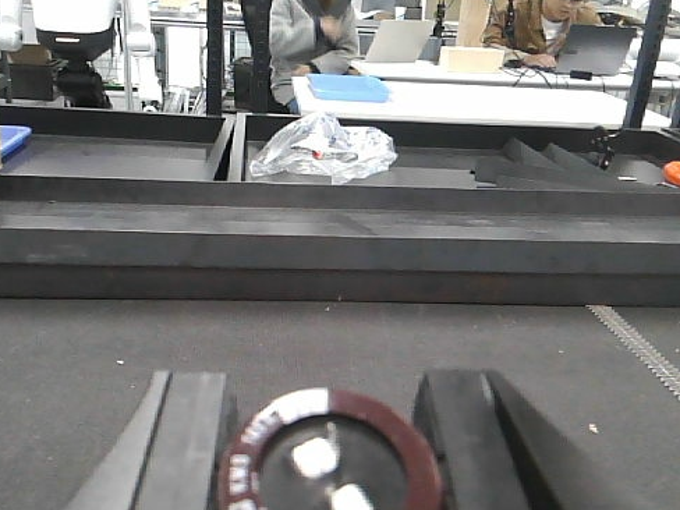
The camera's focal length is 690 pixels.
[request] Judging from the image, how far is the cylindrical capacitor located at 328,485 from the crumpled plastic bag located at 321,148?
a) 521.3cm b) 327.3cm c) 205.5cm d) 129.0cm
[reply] d)
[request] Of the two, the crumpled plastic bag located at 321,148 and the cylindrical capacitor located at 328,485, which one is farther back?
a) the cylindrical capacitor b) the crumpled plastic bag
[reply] b)
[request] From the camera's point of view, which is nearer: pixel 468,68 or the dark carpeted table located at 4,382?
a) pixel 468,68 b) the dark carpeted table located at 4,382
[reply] b)
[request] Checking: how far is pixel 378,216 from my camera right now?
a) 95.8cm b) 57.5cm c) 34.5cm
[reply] a)
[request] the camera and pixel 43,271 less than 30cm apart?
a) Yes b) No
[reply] b)
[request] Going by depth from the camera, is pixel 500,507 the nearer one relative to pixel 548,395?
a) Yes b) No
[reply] a)
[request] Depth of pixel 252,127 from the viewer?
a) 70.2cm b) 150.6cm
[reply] b)
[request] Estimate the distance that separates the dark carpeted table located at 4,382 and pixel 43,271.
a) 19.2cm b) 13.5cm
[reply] b)
